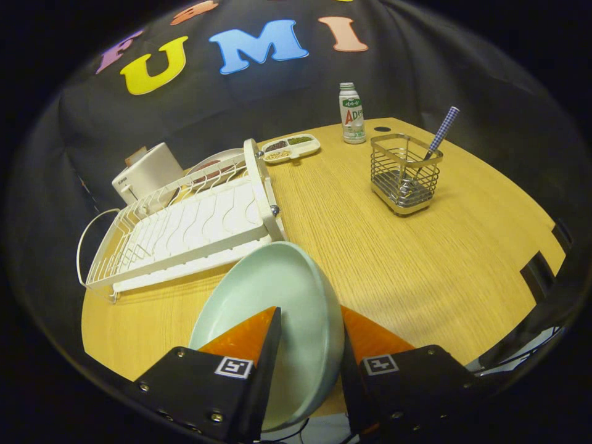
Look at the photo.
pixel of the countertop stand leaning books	No countertop stand leaning books visible
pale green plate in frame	Y
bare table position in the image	(400, 265)
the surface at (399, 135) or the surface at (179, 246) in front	surface at (399, 135)
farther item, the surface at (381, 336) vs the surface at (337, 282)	surface at (337, 282)
